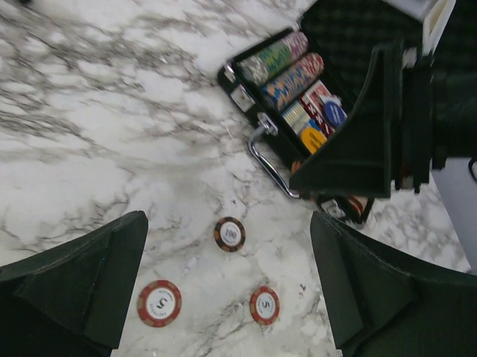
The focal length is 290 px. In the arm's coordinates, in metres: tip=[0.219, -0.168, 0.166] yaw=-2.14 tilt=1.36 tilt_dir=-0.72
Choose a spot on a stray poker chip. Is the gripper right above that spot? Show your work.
Stray poker chip: at (159, 301)
Spot straight below the gripper: (140, 262)
Gap right in the picture ≈ 0.021 m
Gap up in the picture ≈ -0.033 m
Picture right, in the arm's axes = (cos(yaw), sin(yaw)) = (cos(-2.14), sin(-2.14)) = (-0.539, -0.842)
Picture up, in the arm's axes = (-sin(yaw), cos(yaw)) = (0.842, -0.539)
Move = gap right × picture right + gap up × picture up = 0.021 × (-0.539, -0.842) + (-0.033) × (0.842, -0.539) = (-0.039, 0.000) m
Goal = tip + move = (0.219, -0.168) + (-0.039, 0.000) = (0.180, -0.168) m
Distance to move = √((-0.039)² + 0.000²) = 0.039 m
Lined up (within 0.02 m)? 0.039 ≥ 0.02, so no
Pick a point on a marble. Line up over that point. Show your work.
Marble: at (120, 124)
Spot straight below the gripper: (140, 262)
Gap right in the picture ≈ -0.041 m
Gap up in the picture ≈ 0.135 m
Picture right, in the arm's axes = (cos(yaw), sin(yaw)) = (cos(-2.14), sin(-2.14)) = (-0.539, -0.842)
Picture up, in the arm's axes = (-sin(yaw), cos(yaw)) = (0.842, -0.539)
Move = gap right × picture right + gap up × picture up = -0.041 × (-0.539, -0.842) + 0.135 × (0.842, -0.539) = (0.136, -0.038) m
Goal = tip + move = (0.219, -0.168) + (0.136, -0.038) = (0.355, -0.206) m
Distance to move = √(0.136² + (-0.038)²) = 0.141 m
Lined up to begin with (within 0.02 m)? 0.141 ≥ 0.02, so no
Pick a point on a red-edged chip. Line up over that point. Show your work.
Red-edged chip: at (264, 300)
Spot straight below the gripper: (140, 262)
Gap right in the picture ≈ 0.138 m
Gap up in the picture ≈ -0.029 m
Picture right, in the arm's axes = (cos(yaw), sin(yaw)) = (cos(-2.14), sin(-2.14)) = (-0.539, -0.842)
Picture up, in the arm's axes = (-sin(yaw), cos(yaw)) = (0.842, -0.539)
Move = gap right × picture right + gap up × picture up = 0.138 × (-0.539, -0.842) + (-0.029) × (0.842, -0.539) = (-0.099, -0.101) m
Goal = tip + move = (0.219, -0.168) + (-0.099, -0.101) = (0.120, -0.269) m
Distance to move = √((-0.099)² + (-0.101)²) = 0.141 m
Lined up to begin with (within 0.02 m)? 0.141 ≥ 0.02, so no
